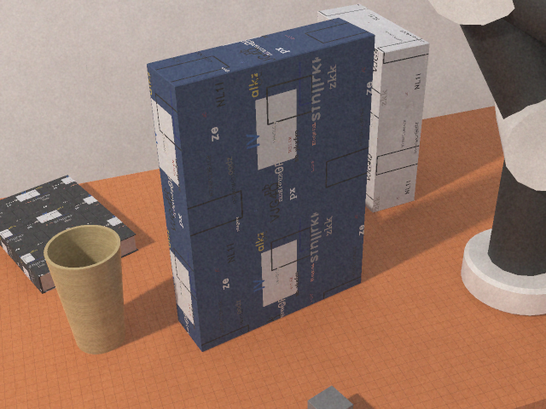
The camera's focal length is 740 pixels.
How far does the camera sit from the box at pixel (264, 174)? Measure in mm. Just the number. 646
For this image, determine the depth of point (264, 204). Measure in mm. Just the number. 663
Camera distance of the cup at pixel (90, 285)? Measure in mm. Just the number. 655
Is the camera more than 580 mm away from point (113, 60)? yes
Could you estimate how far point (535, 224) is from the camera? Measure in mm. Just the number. 708
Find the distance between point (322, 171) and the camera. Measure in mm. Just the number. 682
